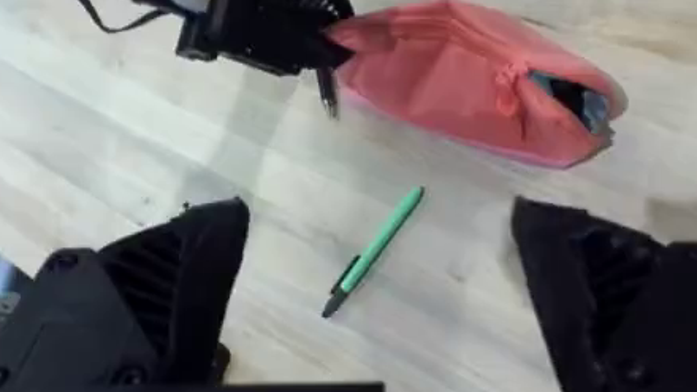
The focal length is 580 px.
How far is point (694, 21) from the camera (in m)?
0.40
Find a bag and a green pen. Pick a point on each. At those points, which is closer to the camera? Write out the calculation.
Bag: pixel (452, 65), depth ≈ 41.1 cm
Green pen: pixel (354, 275), depth ≈ 50.0 cm
Comparison: 41.1 < 50.0
Closer: bag
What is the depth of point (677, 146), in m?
0.40
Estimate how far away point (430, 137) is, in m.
0.48
